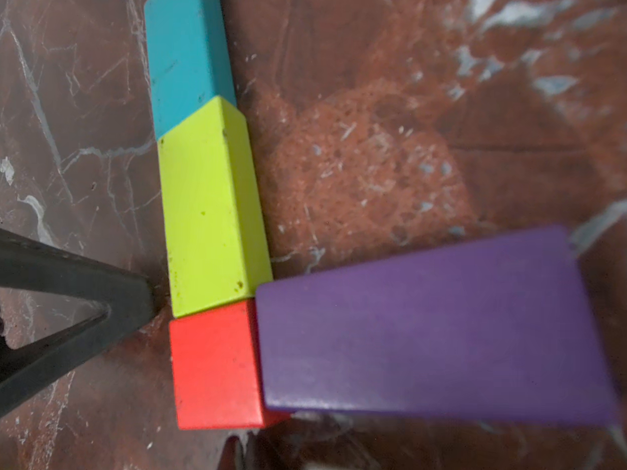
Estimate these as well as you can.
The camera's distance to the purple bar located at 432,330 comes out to 6.8 cm.
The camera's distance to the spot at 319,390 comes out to 7.4 cm.
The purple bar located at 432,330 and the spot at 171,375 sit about 8.9 cm from each other.
